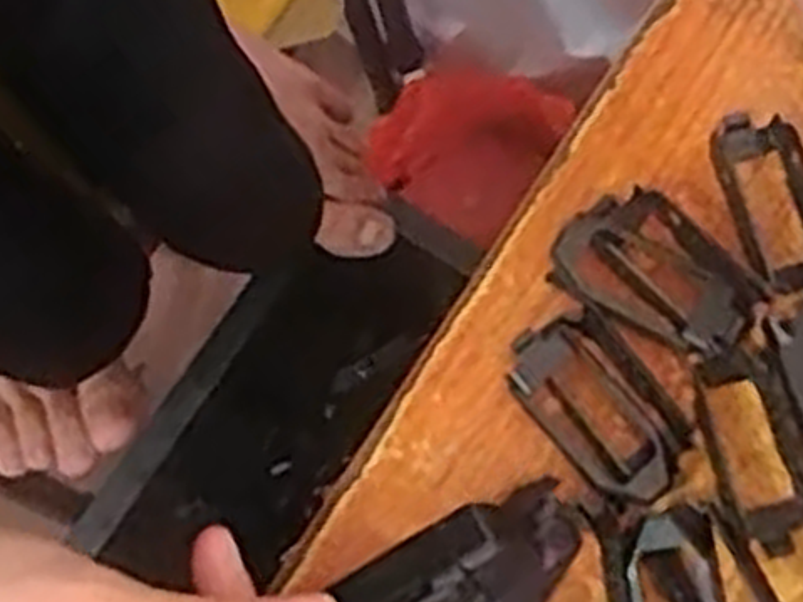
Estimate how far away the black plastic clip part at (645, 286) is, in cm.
34.1
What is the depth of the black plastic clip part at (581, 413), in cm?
32.8
